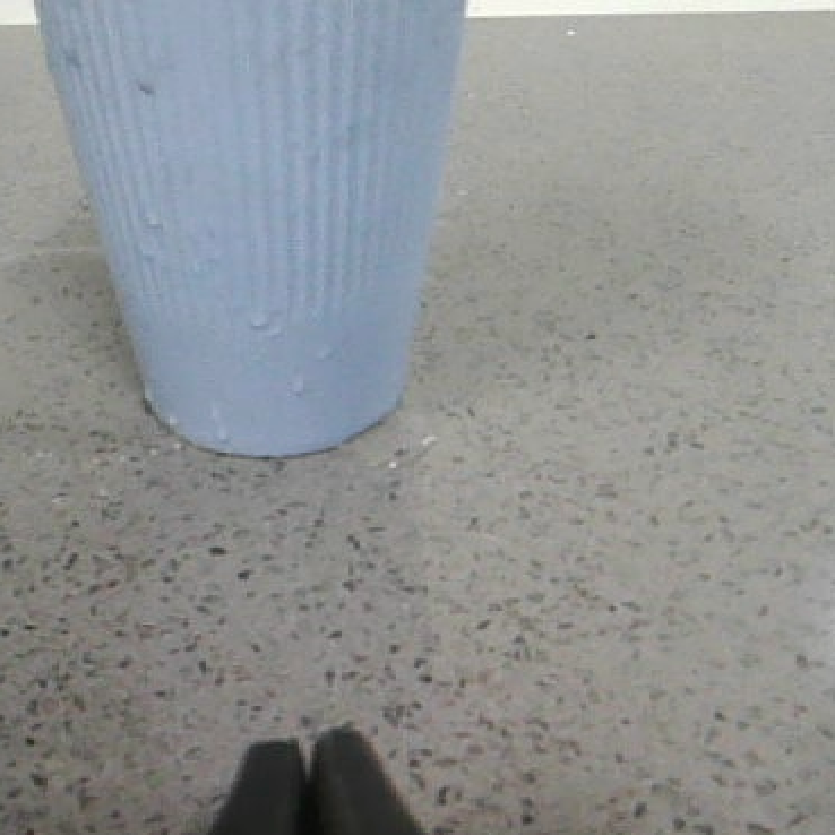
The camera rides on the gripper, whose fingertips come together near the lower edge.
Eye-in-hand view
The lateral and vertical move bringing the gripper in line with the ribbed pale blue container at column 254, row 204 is 1 cm left and 6 cm up.
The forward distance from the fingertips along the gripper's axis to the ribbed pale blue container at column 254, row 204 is 9 cm.
